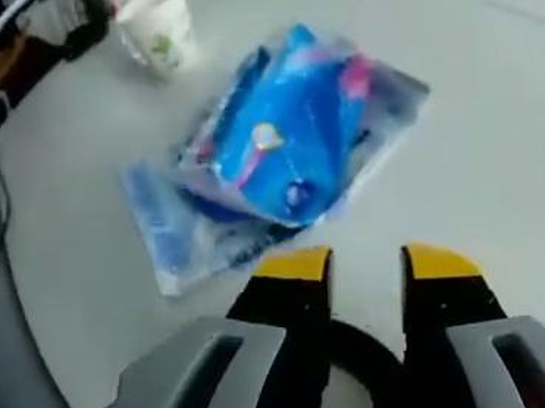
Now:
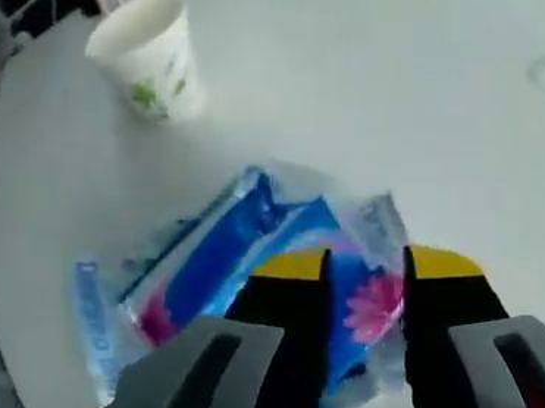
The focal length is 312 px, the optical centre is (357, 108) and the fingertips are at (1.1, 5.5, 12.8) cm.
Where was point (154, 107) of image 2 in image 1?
[170, 55]
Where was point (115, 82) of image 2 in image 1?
[141, 39]
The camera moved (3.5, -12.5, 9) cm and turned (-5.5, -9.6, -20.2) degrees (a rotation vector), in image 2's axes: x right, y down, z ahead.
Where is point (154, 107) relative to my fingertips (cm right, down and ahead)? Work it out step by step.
Match in image 1: (170, 55)
Lens distortion: too large to triangulate
Depth ~ 17.9 cm
Right of the camera ~ -13.7 cm
Down from the camera ~ 0.0 cm
From the fingertips = (right, down, depth) - fingertips = (-13.7, 0.0, 17.9) - (1.1, 5.5, 12.8) = (-14.8, -5.5, 5.1) cm
Between the fingers? no
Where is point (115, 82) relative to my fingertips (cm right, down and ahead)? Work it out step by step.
Match in image 1: (141, 39)
Lens distortion: too large to triangulate
Depth ~ 15.8 cm
Right of the camera ~ -15.9 cm
Down from the camera ~ -1.6 cm
From the fingertips = (right, down, depth) - fingertips = (-15.9, -1.6, 15.8) - (1.1, 5.5, 12.8) = (-17.0, -7.1, 3.0) cm
Between the fingers? no
